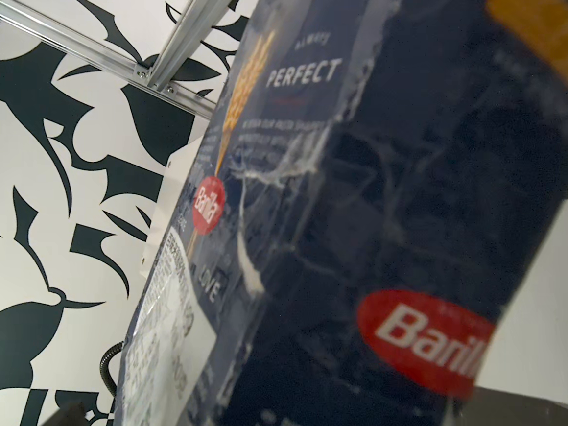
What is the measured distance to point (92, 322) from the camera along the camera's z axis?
2.006 feet

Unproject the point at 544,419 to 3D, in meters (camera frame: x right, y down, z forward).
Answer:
(0.150, 0.113, 0.209)

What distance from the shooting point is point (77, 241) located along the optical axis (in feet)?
1.96

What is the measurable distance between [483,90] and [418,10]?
0.02m

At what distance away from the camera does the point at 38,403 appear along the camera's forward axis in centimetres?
55.9

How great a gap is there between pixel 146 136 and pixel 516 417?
0.69 m

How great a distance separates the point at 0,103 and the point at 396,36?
73.9 cm

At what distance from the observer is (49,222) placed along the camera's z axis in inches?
22.63

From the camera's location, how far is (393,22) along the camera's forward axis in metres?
0.07

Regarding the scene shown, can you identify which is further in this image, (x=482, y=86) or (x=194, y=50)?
(x=194, y=50)

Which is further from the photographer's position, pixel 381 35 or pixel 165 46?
pixel 165 46

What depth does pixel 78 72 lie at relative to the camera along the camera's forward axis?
61.5 cm

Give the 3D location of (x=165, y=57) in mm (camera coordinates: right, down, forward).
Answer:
(-211, -254, 566)

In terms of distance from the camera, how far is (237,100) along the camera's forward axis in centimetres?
11.8

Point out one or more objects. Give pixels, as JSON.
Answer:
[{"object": "wide dark-blue Barilla bag", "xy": [396, 187]}]

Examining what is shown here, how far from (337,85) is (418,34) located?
0.052 ft

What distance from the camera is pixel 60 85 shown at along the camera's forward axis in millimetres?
596

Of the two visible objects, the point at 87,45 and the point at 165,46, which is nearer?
the point at 165,46
